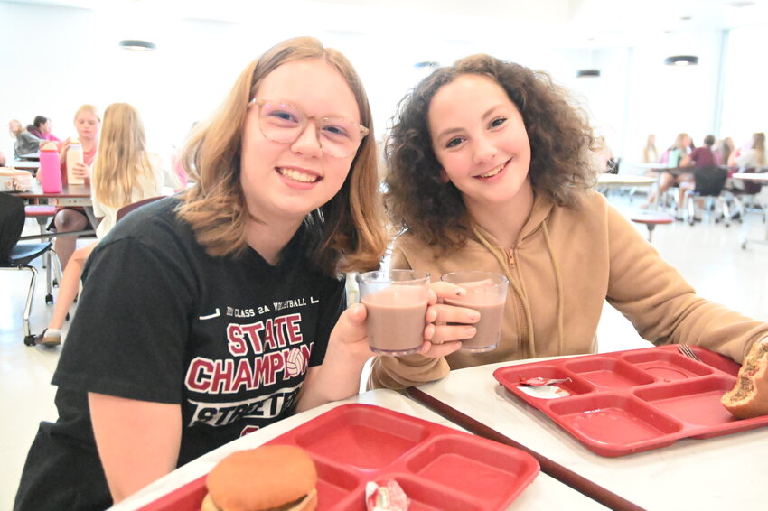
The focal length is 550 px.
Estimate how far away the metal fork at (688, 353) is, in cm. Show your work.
Edge pixels: (678, 347), (701, 360)
Actual size ~ 7.4 cm
Size in the image = sqrt((701 - 678)**2 + (360 - 347)**2) = 26 px
Distance from the camera = focal length * actual size / size in the image = 550 * 7.4 / 26 = 156.5 cm
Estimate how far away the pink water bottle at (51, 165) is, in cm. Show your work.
Edge pixels: (48, 142), (50, 193)
Actual size ~ 38.5 cm
Size in the image = sqrt((50 - 48)**2 + (193 - 142)**2) = 51 px
Distance from the camera = focal length * actual size / size in the image = 550 * 38.5 / 51 = 415.2 cm
